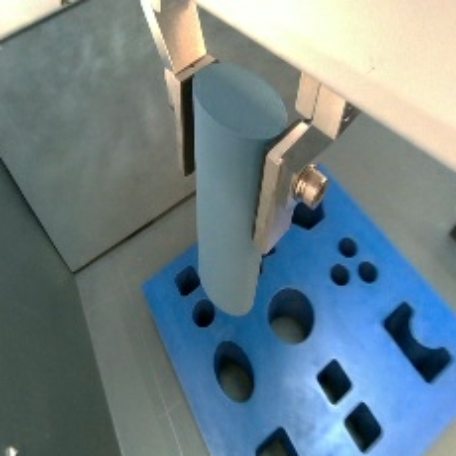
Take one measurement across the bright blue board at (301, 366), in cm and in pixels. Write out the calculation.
Real span: about 23.0 cm
Edges: (197, 420), (437, 297)
Apparent span = sqrt((437 - 197)^2 + (420 - 297)^2) = 270 px
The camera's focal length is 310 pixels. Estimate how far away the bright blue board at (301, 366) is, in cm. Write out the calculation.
Depth = focal length * real span / apparent span = 310 * 23.0 / 270 = 26.4 cm
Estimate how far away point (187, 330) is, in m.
0.296
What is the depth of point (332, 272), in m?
0.309
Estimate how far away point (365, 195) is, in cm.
39.5
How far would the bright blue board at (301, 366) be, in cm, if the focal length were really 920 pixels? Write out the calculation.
Depth = focal length * real span / apparent span = 920 * 23.0 / 270 = 78.4 cm
